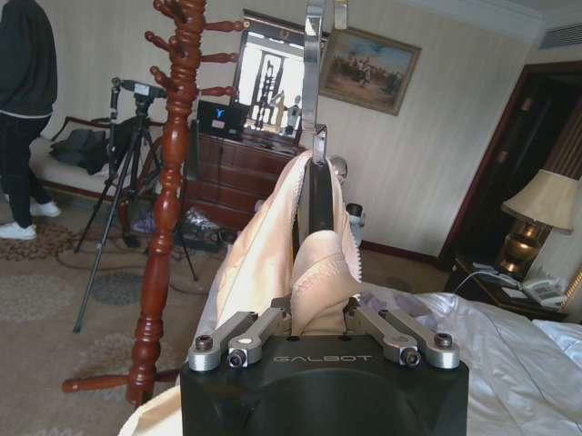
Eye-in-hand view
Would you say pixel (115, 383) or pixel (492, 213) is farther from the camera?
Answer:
pixel (492, 213)
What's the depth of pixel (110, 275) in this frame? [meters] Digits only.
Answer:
2.33
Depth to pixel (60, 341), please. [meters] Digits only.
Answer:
1.75
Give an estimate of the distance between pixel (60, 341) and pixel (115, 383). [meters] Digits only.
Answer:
0.49
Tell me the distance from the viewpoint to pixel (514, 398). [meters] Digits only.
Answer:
1.23
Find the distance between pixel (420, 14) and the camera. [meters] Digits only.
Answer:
3.06
